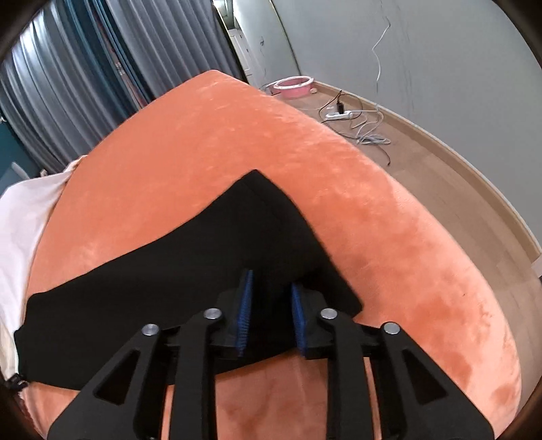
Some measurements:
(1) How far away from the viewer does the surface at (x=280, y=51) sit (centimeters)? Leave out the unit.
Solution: 150.7
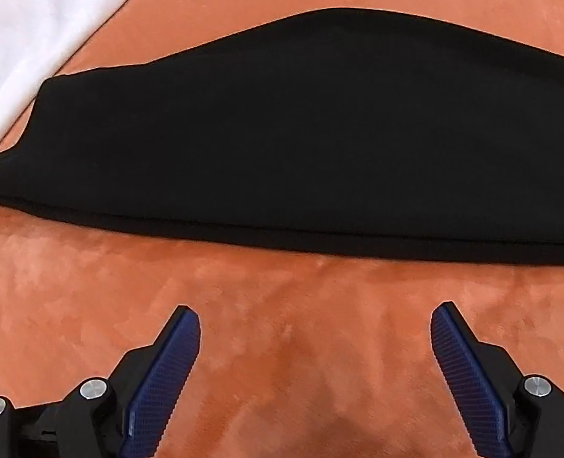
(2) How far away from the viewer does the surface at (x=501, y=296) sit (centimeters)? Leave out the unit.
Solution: 16.7
